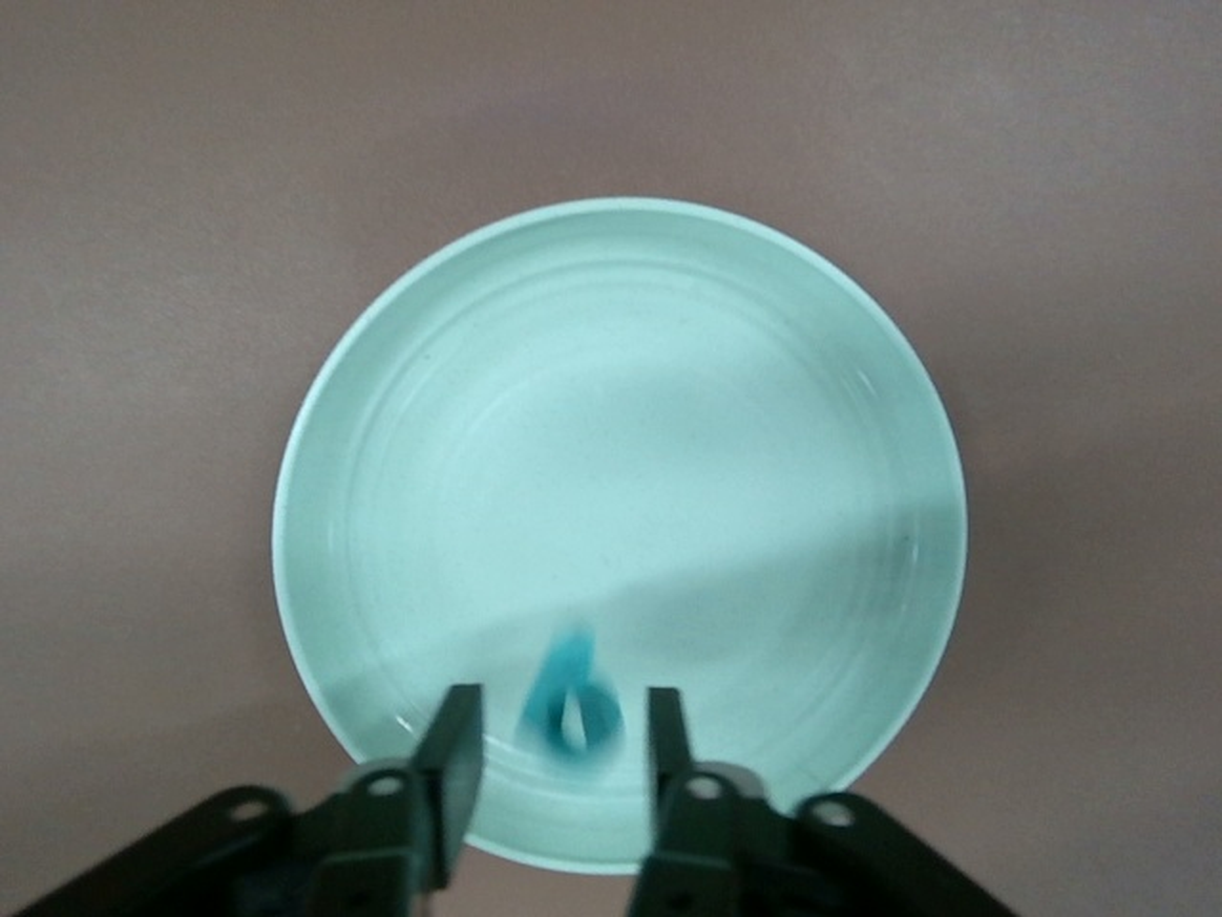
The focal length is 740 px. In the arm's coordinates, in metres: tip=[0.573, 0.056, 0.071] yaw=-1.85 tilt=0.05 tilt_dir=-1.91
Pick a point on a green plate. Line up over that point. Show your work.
Green plate: at (625, 425)
Spot straight below the gripper: (568, 626)
Gap right in the image ≈ 0.018 m
Gap up in the image ≈ 0.063 m
Image right, in the arm's axes = (cos(yaw), sin(yaw)) = (cos(-1.85), sin(-1.85)) = (-0.276, -0.961)
Image up, in the arm's axes = (-sin(yaw), cos(yaw)) = (0.961, -0.276)
Move = gap right × image right + gap up × image up = 0.018 × (-0.276, -0.961) + 0.063 × (0.961, -0.276) = (0.056, -0.035) m
Goal = tip + move = (0.573, 0.056) + (0.056, -0.035) = (0.629, 0.021) m
Distance to move = √(0.056² + (-0.035)²) = 0.066 m
Already lined up (within 0.02 m)? 0.066 ≥ 0.02, so no
